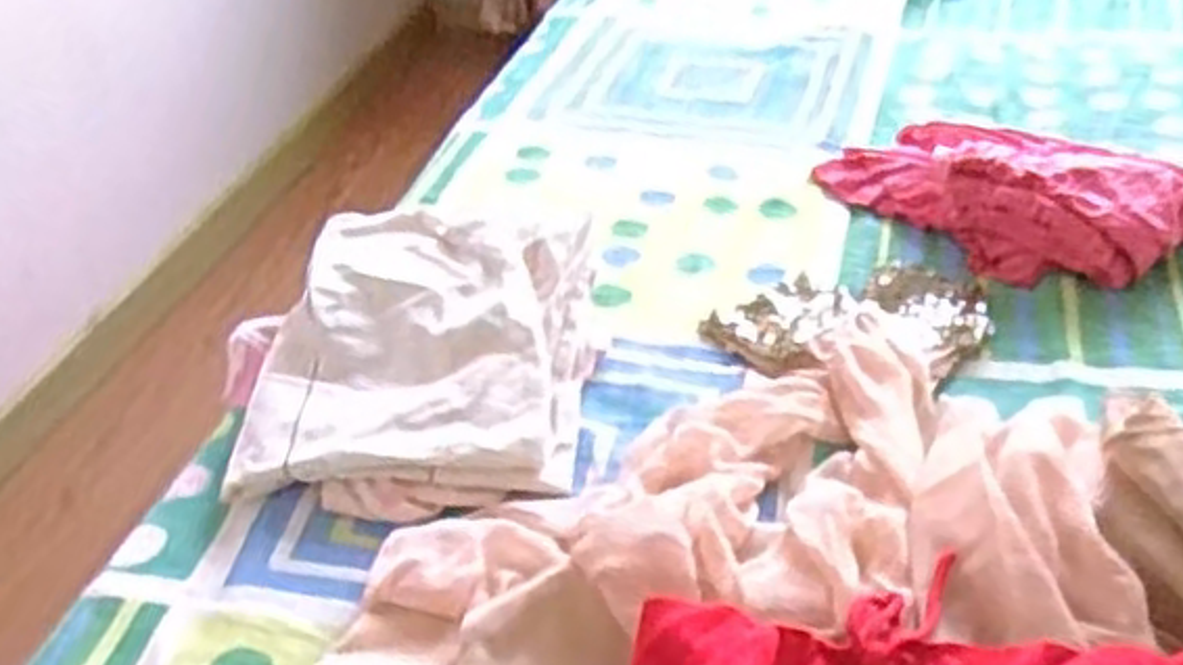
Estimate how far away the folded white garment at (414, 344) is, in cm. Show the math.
Edge pixels: (229, 344), (605, 344)
True size ≈ 25.5 cm
Size in the image = 605 − 229 = 376 px
Focal length ≈ 1270 px
Distance = focal length × true size / size in the image = 1270 × 25.5 / 376 = 86.1 cm
